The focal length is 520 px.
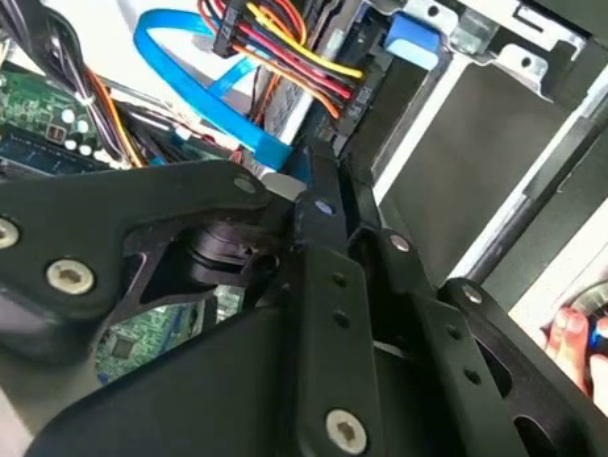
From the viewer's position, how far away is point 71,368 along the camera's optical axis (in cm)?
6.9

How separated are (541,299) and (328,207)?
37.6 centimetres

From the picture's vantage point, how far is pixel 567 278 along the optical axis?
42.6cm

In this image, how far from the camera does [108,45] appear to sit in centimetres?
30.5

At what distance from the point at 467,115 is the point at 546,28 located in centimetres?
12.2

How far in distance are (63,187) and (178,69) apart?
0.278 ft

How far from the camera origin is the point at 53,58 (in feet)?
0.760

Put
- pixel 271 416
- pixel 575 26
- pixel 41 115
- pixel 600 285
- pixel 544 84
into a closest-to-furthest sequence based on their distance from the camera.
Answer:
pixel 271 416 < pixel 575 26 < pixel 544 84 < pixel 41 115 < pixel 600 285

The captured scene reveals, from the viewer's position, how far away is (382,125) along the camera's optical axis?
0.590 ft

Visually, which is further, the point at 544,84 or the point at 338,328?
the point at 544,84

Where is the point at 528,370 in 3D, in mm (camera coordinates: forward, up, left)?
(103, -28, -44)

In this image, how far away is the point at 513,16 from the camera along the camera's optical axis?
14.8 cm

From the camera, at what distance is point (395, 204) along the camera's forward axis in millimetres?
324

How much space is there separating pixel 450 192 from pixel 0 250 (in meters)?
0.224

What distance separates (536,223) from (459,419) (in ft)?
0.406

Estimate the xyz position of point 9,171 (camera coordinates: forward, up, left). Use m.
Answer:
(0.319, 0.035, 0.183)

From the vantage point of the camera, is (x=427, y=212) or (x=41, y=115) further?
(x=41, y=115)

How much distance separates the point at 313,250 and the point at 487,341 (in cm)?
4.4

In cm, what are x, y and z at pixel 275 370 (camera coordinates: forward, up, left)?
(7.6, -2.0, 0.4)

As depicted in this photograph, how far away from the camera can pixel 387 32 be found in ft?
0.531

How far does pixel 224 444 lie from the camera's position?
0.206 feet

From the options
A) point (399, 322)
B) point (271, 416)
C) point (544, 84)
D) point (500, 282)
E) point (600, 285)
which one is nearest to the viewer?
point (271, 416)
